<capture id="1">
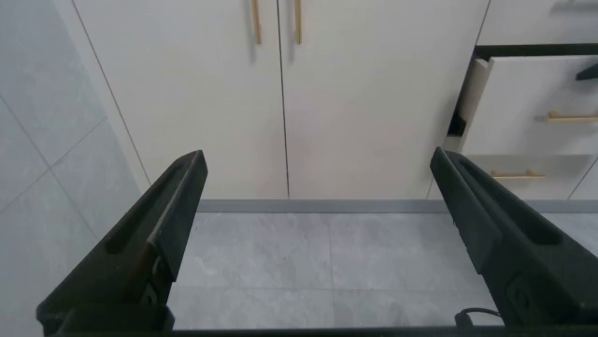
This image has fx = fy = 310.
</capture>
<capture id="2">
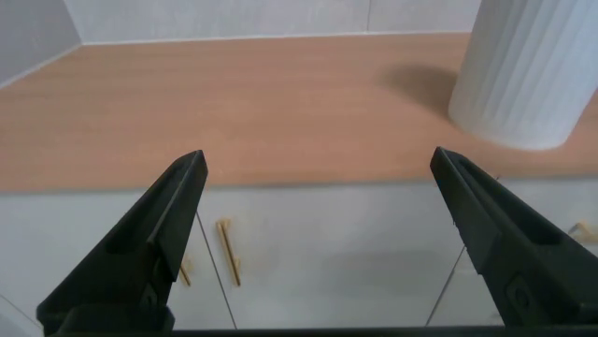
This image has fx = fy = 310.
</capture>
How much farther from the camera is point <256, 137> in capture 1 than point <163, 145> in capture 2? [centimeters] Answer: 39.6
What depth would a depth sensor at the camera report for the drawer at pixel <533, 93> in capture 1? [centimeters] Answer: 69.3
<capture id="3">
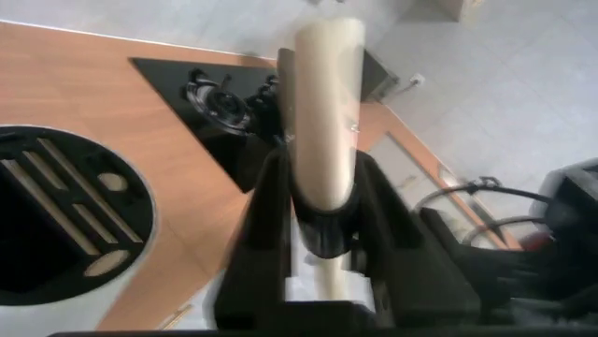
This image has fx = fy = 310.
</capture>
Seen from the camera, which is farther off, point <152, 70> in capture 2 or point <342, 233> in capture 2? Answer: point <152, 70> in capture 2
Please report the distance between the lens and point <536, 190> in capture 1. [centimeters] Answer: 93.6
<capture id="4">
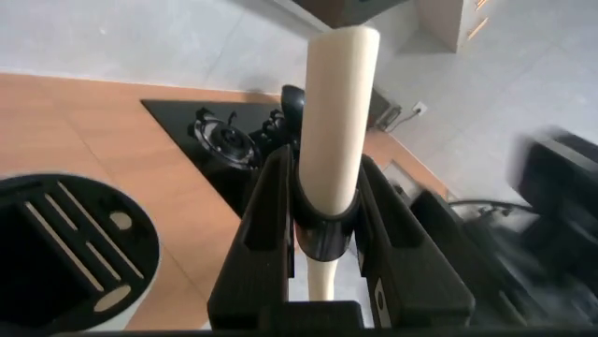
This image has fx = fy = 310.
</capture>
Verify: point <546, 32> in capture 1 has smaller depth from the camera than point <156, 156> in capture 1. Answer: yes
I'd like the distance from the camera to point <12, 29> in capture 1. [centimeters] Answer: 51.3
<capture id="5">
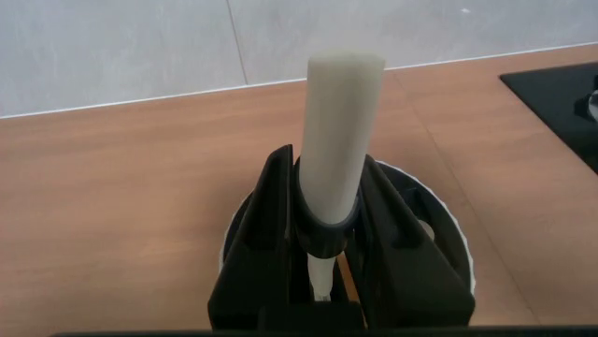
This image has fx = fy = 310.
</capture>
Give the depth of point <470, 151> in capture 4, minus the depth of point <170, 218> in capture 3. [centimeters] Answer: 123.8
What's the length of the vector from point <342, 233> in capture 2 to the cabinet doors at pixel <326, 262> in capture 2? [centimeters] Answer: 8.2
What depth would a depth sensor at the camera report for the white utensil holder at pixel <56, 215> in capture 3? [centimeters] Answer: 20.6
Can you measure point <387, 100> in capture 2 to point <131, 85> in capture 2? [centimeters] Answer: 48.1
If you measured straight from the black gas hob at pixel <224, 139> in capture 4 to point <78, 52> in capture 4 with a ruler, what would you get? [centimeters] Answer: 37.9
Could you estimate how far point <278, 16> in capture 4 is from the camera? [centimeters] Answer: 103.5
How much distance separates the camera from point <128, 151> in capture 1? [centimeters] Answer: 82.9
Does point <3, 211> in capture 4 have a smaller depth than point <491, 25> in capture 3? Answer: yes
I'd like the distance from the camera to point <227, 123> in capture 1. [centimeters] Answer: 78.1
